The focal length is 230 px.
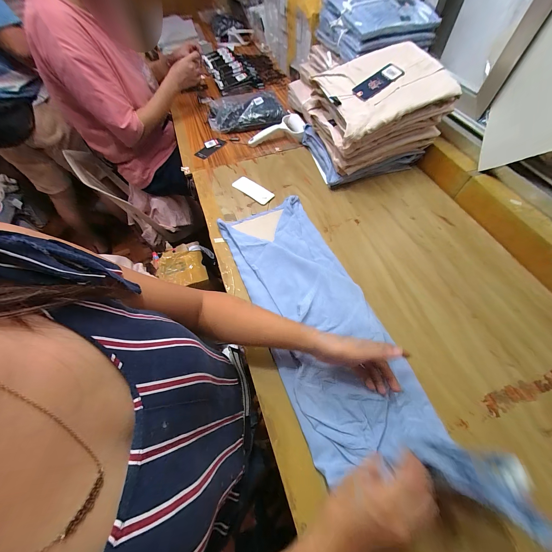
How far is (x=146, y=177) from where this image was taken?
923mm

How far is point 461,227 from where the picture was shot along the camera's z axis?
0.549 m

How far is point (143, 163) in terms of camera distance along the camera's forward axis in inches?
35.84

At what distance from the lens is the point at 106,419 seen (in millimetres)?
165

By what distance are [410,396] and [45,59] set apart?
1.161m

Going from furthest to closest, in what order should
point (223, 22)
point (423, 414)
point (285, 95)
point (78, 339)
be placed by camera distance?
point (223, 22)
point (285, 95)
point (423, 414)
point (78, 339)

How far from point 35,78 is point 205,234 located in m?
0.824

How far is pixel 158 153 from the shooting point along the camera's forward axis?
3.067ft

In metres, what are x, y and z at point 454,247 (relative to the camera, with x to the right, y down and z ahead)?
(0.402, -0.065, 0.528)

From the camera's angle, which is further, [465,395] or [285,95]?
[285,95]

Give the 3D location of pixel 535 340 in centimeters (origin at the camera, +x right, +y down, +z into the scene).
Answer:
(46.8, 11.7, 42.3)

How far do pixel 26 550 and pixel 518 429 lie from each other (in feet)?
1.836

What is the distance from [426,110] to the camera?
51.0 centimetres

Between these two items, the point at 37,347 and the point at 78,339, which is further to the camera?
the point at 78,339

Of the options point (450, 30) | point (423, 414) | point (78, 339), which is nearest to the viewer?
point (78, 339)

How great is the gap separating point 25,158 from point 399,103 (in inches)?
62.17

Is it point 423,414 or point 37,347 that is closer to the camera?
point 37,347

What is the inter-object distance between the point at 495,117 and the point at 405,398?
0.629 m

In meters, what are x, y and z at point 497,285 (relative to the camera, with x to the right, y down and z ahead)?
(0.448, 0.019, 0.474)

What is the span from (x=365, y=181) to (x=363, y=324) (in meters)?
0.421

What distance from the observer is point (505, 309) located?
0.451 meters

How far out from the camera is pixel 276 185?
638 millimetres

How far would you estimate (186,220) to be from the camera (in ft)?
3.717
